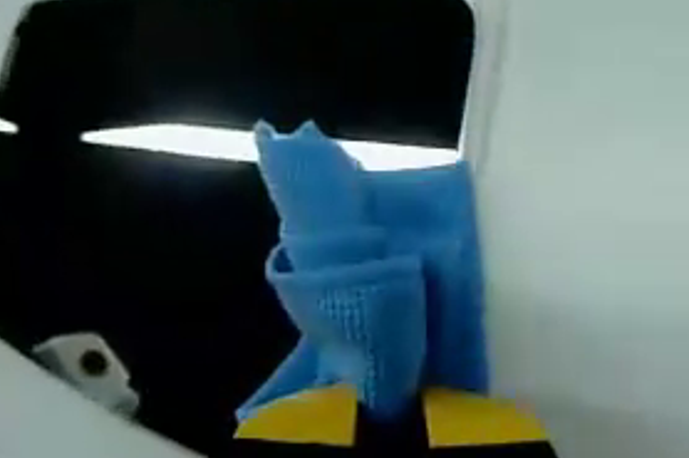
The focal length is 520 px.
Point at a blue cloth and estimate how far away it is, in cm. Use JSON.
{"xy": [373, 271], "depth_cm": 9.7}
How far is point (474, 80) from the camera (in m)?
0.144
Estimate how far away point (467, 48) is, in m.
0.145
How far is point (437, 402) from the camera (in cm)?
9.8
